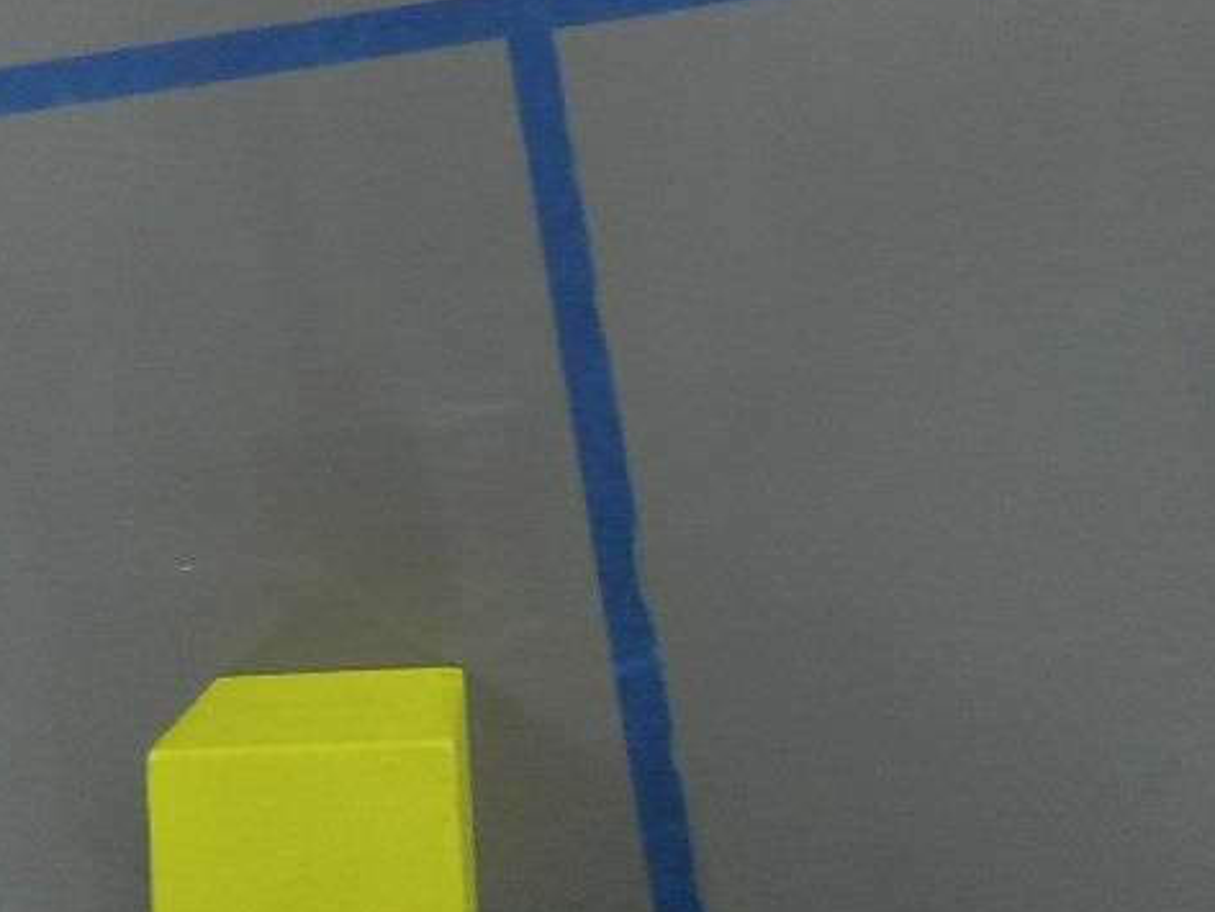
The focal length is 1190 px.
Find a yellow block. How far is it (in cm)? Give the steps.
Location: (306, 792)
Endpoints: (149, 817), (468, 805)
Size in pixels = sqrt((468 - 149)**2 + (817 - 805)**2) = 319 px
Physical size ~ 4.9 cm
Depth = focal length * physical size / size in pixels = 1190 * 4.9 / 319 = 18.3 cm
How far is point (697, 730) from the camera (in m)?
0.235
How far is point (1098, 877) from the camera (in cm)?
23.3
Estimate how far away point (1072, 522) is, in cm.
23.5
